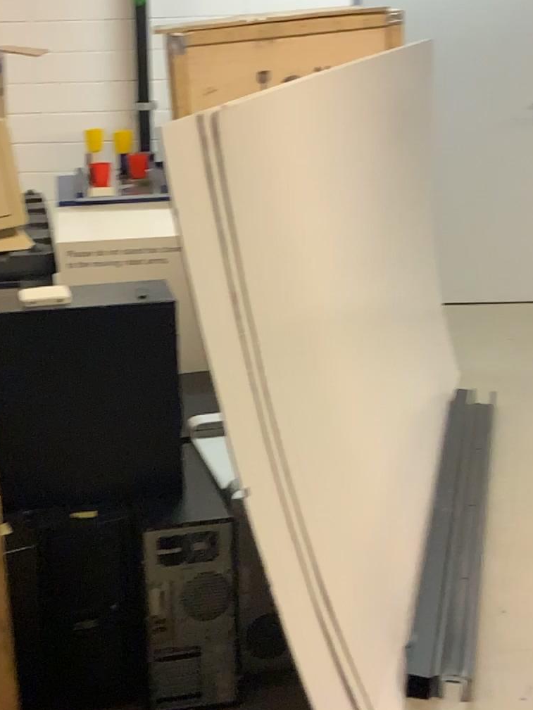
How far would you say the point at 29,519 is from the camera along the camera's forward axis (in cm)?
243

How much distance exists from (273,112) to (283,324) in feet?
1.56

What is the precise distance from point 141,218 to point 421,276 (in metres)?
1.26

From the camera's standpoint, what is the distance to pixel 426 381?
165 inches

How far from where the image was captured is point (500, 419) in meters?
4.25

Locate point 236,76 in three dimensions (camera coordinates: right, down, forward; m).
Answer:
(-0.10, -0.91, 3.62)

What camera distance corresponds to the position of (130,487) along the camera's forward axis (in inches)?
99.2

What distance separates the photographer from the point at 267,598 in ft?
8.59

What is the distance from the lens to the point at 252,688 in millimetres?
2658

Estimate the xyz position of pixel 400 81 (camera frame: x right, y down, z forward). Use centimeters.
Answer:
(48, -98, 400)

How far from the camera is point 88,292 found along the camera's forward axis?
2.49 meters

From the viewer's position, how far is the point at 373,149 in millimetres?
3565

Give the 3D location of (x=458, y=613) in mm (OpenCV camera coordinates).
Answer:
(482, 655, 2928)

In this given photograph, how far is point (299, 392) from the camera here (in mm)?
2502
